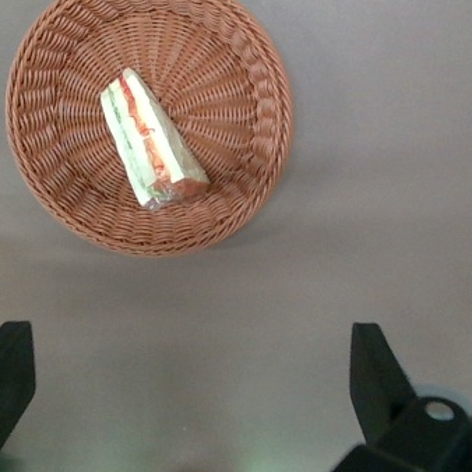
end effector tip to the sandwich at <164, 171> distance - 0.34 meters.
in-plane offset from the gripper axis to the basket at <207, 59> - Left 0.02 meters and up 0.09 meters.
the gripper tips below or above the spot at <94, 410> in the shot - Above.
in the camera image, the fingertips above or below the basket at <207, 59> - Below.
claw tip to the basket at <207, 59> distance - 0.44 meters.
